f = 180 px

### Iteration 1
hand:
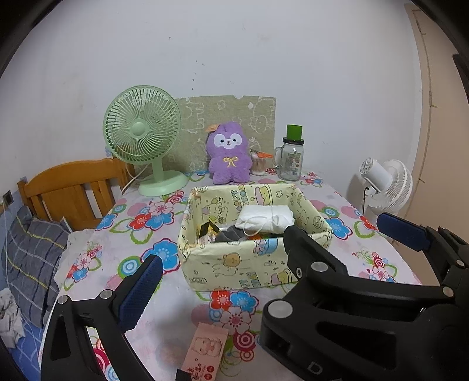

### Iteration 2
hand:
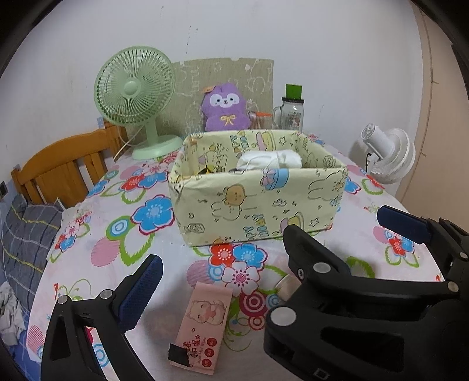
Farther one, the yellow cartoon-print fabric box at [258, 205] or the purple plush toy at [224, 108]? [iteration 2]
The purple plush toy.
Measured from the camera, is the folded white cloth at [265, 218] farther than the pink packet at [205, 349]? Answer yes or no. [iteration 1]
Yes.
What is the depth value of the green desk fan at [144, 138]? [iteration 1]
Around 381mm.
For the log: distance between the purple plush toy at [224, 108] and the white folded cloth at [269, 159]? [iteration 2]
I get 347mm.
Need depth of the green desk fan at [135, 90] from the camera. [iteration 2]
Estimated at 306mm.
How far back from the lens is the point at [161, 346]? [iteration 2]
Roughly 120mm.
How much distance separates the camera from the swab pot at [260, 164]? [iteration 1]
The depth is 611mm.
